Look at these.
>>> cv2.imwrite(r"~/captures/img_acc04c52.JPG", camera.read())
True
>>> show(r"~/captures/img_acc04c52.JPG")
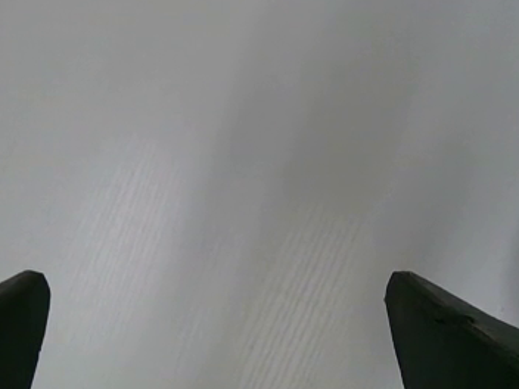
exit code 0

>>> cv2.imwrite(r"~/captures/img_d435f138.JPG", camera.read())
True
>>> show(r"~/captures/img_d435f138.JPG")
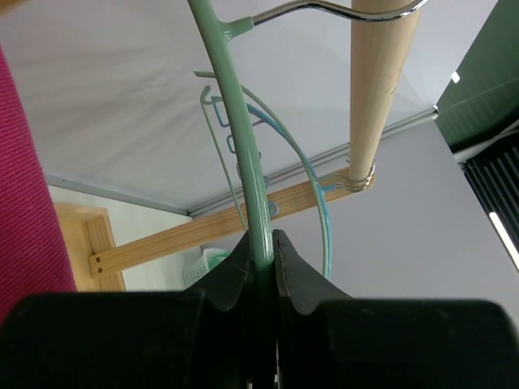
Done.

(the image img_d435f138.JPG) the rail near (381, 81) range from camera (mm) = 175
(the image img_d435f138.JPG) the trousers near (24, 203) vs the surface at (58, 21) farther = surface at (58, 21)
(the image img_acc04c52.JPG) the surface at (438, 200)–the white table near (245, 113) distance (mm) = 134
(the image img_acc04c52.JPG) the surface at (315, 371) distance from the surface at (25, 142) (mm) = 275
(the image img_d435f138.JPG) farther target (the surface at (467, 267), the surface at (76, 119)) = surface at (467, 267)
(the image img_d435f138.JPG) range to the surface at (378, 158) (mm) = 1092
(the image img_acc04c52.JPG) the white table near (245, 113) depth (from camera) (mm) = 386
